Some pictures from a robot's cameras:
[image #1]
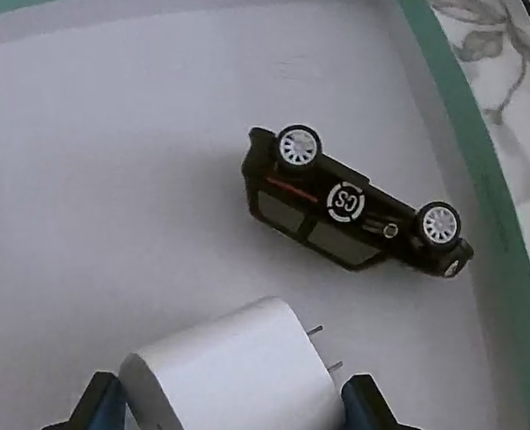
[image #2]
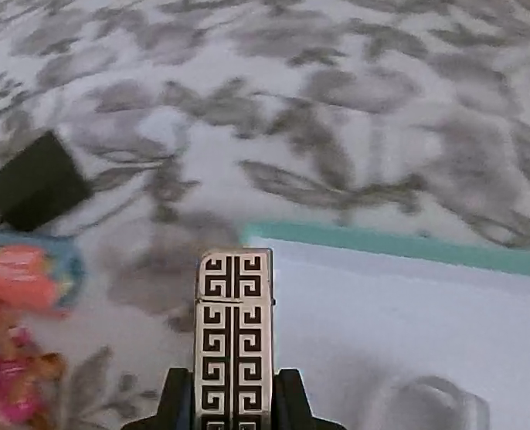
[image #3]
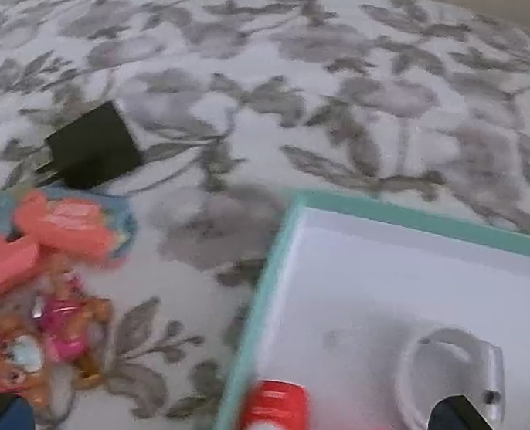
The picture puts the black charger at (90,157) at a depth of 0.267 m.
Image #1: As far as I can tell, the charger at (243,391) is 0.097 m from the camera.
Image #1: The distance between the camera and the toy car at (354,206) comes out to 0.128 m.
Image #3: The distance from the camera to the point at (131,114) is 0.310 m.
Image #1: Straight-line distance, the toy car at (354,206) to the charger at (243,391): 0.058 m.
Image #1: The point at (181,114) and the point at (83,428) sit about 0.116 m from each other.
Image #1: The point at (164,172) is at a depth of 0.159 m.
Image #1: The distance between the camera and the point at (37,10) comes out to 0.167 m.
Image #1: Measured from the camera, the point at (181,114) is 0.168 m away.
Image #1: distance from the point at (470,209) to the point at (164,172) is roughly 0.107 m
